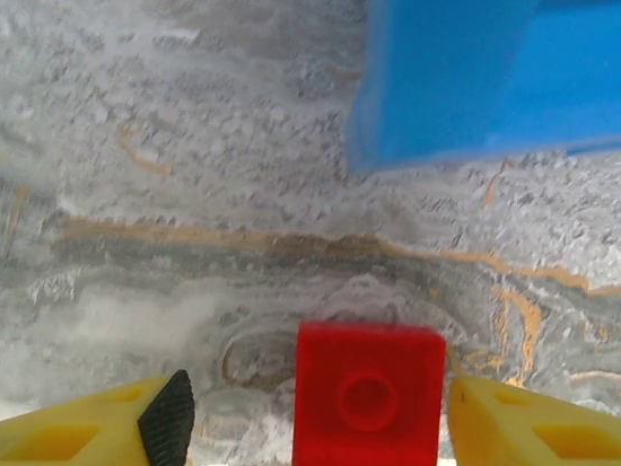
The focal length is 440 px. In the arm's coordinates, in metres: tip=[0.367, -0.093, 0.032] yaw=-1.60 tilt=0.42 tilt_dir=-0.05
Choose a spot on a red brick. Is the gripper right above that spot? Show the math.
Red brick: at (368, 397)
Where the gripper would land: (316, 398)
Offset right in the picture: about 0.011 m
Offset up in the picture: about -0.001 m
Picture right, in the arm's axes = (cos(yaw), sin(yaw)) = (cos(-1.60), sin(-1.60)) = (-0.029, -1.000)
Picture up, in the arm's axes = (-sin(yaw), cos(yaw)) = (1.000, -0.029)
Move = offset right * picture right + offset up * picture up = 0.011 * (-0.029, -1.000) + (-0.001) * (1.000, -0.029) = (-0.001, -0.011) m
Goal = tip + move = (0.367, -0.093) + (-0.001, -0.011) = (0.366, -0.104) m
Length of the move = sqrt((-0.001)^2 + (-0.011)^2) = 0.011 m
Lined up (within 0.02 m)? 0.011 < 0.02, so yes
